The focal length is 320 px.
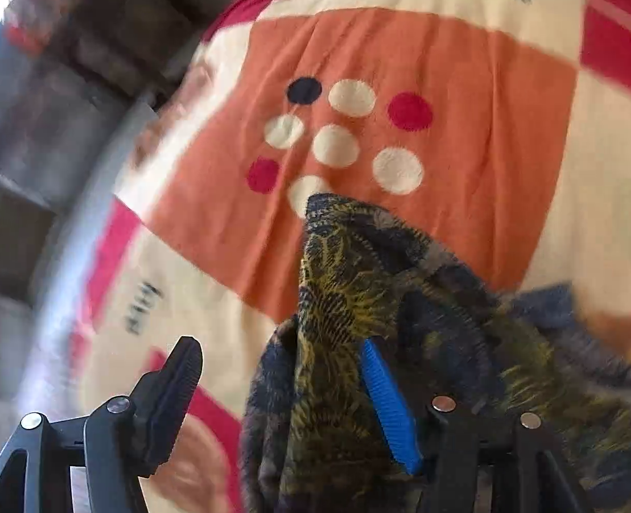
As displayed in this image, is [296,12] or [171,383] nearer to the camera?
[171,383]

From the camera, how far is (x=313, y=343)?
0.338ft

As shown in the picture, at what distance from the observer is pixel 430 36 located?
0.167 m

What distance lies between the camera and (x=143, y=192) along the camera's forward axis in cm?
29.2

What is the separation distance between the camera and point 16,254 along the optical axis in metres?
1.587

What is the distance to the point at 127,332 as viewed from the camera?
0.251 meters

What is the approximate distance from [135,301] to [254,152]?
0.558 ft

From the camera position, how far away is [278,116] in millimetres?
226

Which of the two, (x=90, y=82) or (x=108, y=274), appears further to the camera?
(x=90, y=82)

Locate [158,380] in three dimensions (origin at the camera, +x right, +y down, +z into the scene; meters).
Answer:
(-0.045, 0.036, 0.079)

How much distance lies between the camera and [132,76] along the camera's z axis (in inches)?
63.08

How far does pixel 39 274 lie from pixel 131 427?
8.512ft

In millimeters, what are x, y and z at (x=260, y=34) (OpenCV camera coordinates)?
(-48, -217, 252)

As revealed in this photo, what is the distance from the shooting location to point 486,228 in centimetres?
15.2

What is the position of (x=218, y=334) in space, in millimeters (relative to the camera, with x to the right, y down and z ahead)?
(-68, 55, 212)

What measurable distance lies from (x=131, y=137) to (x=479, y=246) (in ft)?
6.345

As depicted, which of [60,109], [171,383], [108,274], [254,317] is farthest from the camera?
[60,109]

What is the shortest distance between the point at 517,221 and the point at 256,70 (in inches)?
9.37

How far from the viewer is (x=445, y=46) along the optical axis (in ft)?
0.526

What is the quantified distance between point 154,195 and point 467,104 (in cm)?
27.5

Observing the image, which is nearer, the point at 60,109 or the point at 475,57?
the point at 475,57

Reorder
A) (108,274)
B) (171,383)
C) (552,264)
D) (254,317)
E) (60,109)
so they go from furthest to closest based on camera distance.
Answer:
(60,109), (108,274), (254,317), (552,264), (171,383)

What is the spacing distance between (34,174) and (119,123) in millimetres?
754
